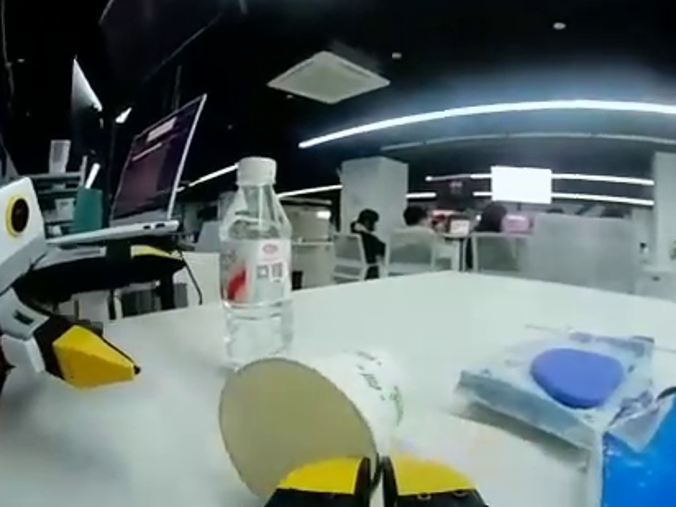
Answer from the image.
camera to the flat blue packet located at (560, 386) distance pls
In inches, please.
7.7 in, roughly.
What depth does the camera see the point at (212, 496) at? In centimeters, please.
Somewhere near 12.6 cm.
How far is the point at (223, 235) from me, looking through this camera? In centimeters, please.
I'd estimate 26.1 cm.
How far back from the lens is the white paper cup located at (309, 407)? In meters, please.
Roughly 0.117 m.
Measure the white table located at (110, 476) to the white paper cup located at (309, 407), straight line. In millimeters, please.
It's about 127 mm.
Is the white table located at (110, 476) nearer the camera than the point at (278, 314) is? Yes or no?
yes
